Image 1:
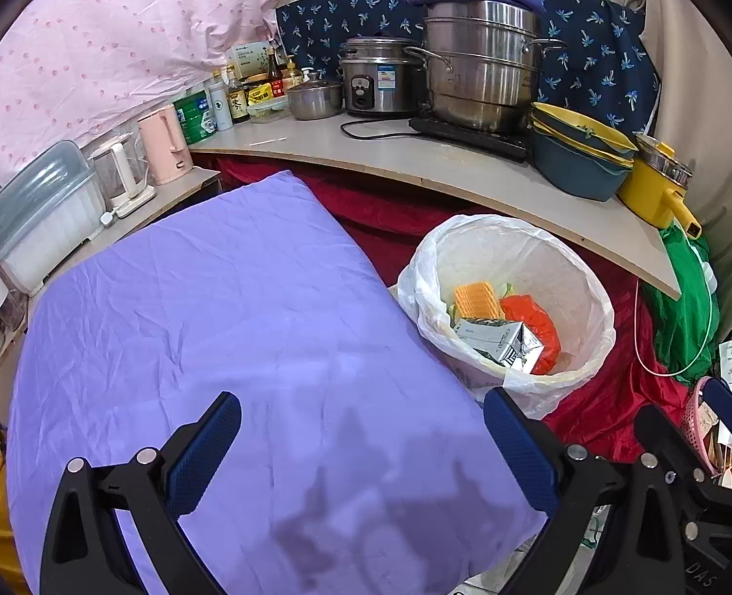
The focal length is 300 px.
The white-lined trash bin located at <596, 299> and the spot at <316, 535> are 0.389 metres apart.
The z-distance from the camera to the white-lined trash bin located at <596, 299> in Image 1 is 0.290 metres.
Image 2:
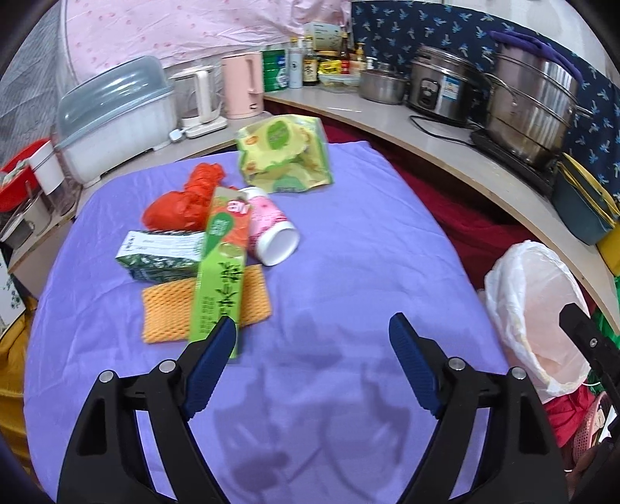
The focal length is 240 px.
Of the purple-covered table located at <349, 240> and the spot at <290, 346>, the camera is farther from the purple-covered table located at <349, 240>.
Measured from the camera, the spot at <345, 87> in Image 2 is 0.759 metres away.
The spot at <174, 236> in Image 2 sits 0.233 metres from the camera.
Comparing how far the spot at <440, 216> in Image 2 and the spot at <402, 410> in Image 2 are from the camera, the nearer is the spot at <402, 410> in Image 2.
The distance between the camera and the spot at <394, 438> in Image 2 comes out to 0.150 metres.
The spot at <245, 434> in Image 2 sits 0.149 metres from the camera.
